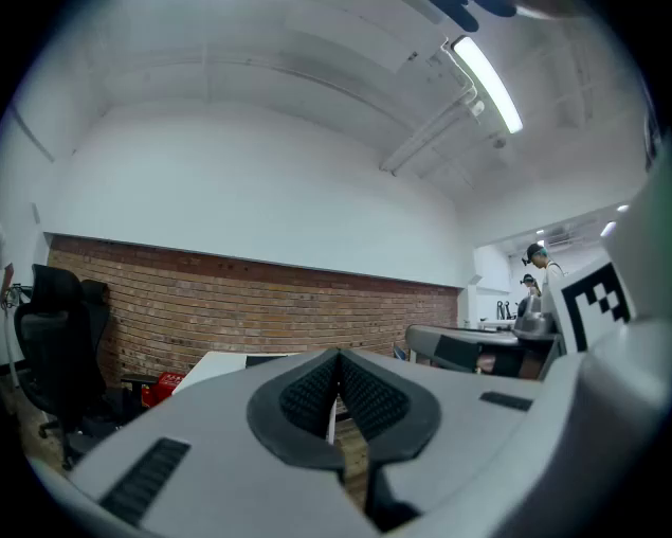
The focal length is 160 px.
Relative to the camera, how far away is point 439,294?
2096mm

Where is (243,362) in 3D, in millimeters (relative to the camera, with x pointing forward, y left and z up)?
(856, 592, -603)

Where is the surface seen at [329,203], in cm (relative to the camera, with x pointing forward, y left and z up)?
(135.7, 5.6, 57.9)

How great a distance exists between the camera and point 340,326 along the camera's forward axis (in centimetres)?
136.2

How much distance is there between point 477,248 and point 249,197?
3.425 metres

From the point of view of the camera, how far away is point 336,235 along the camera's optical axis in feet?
4.377

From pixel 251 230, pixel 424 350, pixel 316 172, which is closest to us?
pixel 424 350

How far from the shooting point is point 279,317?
116.5 cm

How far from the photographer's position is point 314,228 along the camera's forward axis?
1.259 metres

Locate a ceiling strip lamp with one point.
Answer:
(491,84)

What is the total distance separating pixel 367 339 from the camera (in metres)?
1.459

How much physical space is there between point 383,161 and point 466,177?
160.8cm

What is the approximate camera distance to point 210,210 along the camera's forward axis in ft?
3.047

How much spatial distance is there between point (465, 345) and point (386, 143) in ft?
7.969

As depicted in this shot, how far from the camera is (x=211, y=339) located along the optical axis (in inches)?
36.16

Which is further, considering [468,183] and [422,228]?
[468,183]

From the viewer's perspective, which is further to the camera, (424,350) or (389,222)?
(389,222)

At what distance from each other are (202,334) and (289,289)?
737 mm
